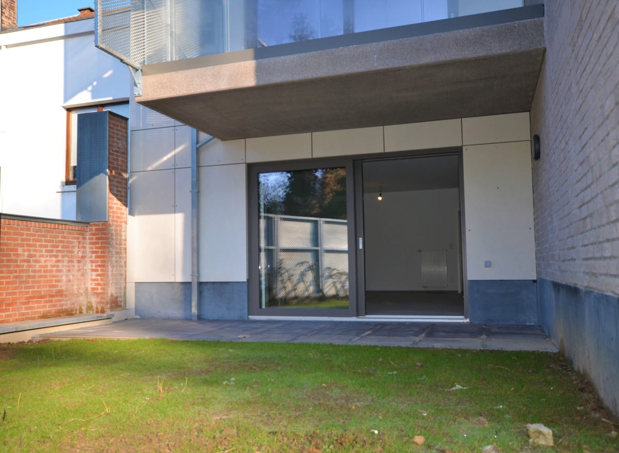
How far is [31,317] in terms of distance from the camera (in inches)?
281

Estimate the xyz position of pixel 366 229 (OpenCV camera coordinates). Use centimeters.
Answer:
(160, 9, 1532)

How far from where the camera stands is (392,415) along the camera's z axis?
3043mm

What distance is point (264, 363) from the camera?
4.66 meters

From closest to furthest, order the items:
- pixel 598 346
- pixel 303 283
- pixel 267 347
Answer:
1. pixel 598 346
2. pixel 267 347
3. pixel 303 283

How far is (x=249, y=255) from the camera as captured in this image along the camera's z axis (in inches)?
324

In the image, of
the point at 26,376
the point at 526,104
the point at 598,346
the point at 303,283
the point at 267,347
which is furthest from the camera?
the point at 303,283

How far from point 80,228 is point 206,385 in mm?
5100

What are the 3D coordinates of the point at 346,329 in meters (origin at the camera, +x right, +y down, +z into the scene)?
(0.46, 1.28, 6.76)

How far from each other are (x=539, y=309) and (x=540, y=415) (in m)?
4.02

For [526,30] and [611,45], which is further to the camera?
[526,30]

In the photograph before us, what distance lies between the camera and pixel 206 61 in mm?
6188

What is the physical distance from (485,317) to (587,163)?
4024 mm

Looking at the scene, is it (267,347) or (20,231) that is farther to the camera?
(20,231)

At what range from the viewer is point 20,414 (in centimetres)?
326

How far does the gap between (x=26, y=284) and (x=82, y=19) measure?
516 centimetres

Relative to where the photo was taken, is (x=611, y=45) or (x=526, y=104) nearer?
(x=611, y=45)

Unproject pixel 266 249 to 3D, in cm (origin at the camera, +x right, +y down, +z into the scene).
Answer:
(-65, 35, 827)

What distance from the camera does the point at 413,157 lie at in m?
7.77

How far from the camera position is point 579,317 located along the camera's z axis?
386 centimetres

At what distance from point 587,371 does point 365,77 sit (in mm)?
3510

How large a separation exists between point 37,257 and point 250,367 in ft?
14.0

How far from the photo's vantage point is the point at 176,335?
6.50 meters
